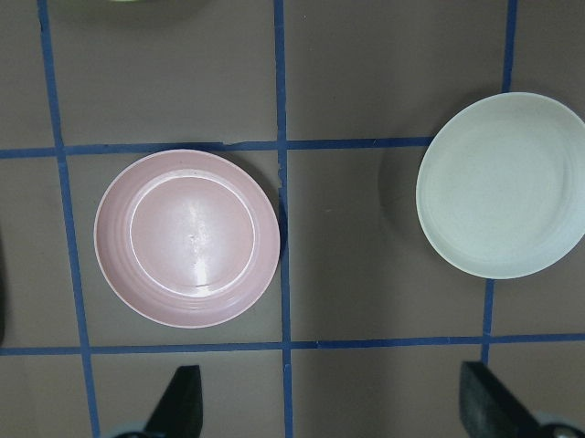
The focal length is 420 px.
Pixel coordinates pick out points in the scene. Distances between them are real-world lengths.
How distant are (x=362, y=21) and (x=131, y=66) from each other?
0.248 metres

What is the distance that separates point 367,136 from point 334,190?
70mm

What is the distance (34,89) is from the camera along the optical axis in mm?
453

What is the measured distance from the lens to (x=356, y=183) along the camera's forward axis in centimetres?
47.6

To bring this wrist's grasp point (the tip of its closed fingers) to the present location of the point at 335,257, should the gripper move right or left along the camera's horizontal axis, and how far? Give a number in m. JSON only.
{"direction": "right", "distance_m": 0.035}

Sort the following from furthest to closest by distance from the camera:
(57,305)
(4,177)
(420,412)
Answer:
(420,412), (57,305), (4,177)

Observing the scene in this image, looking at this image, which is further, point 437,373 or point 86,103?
point 437,373

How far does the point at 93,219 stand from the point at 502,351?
1.683ft

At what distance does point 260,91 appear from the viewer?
1.495 ft

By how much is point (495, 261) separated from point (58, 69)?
52.4 cm

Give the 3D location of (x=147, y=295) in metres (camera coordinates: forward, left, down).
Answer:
(0.492, 0.171, 0.087)

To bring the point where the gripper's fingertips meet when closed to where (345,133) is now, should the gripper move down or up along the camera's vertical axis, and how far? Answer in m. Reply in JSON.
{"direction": "up", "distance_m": 0.153}

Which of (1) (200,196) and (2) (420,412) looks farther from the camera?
(2) (420,412)

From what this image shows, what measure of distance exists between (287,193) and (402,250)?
0.490 feet

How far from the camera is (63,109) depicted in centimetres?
45.8

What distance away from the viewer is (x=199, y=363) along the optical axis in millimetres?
521

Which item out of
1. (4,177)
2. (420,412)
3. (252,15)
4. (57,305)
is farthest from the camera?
(420,412)

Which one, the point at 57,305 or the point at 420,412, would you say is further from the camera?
the point at 420,412

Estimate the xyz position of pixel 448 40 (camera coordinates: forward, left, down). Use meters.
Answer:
(0.447, -0.162, -0.191)

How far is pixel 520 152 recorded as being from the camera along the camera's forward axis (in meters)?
0.465

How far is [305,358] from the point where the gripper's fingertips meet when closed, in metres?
0.377

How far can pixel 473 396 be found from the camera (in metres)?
0.137

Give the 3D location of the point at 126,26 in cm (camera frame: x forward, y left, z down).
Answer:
(44.1, 17.5, -20.3)

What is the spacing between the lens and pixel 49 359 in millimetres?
517

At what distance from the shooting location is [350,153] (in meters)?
0.470

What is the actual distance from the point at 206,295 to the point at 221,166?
0.153 meters

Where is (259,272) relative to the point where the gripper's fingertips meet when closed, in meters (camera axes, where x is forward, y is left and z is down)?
(0.327, 0.054, 0.002)
